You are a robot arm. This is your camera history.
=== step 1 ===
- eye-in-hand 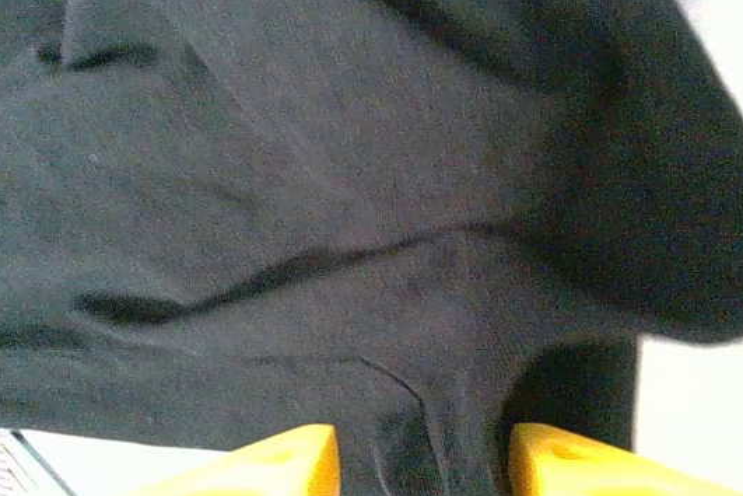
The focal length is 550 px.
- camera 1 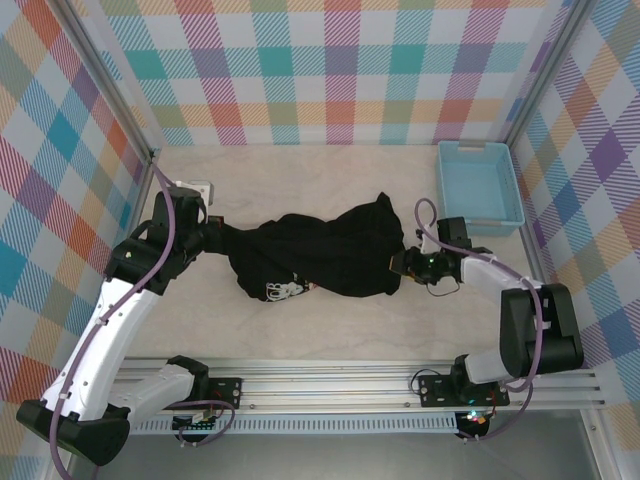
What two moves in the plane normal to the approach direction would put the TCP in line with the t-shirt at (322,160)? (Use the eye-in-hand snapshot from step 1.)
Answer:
left 2.0 centimeters, then up 3.8 centimeters
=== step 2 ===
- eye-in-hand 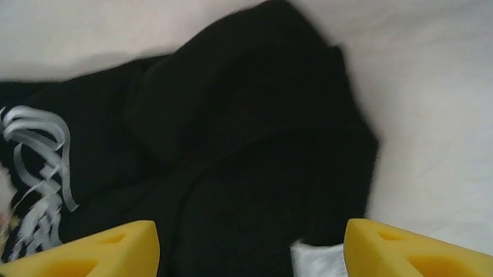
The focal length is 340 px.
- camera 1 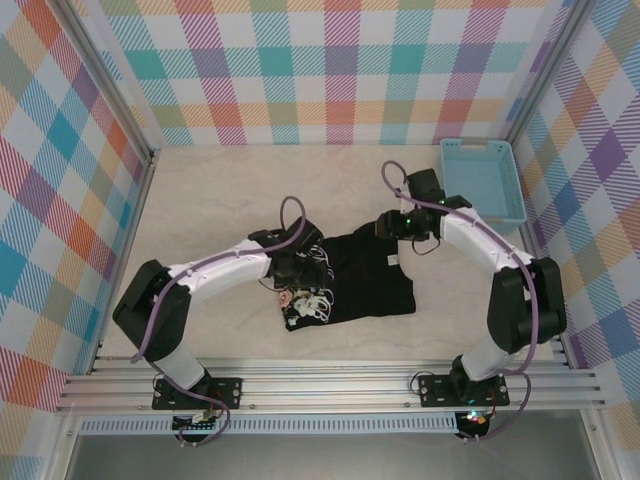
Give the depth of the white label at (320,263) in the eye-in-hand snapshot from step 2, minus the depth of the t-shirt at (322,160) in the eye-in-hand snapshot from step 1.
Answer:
4.8 centimeters
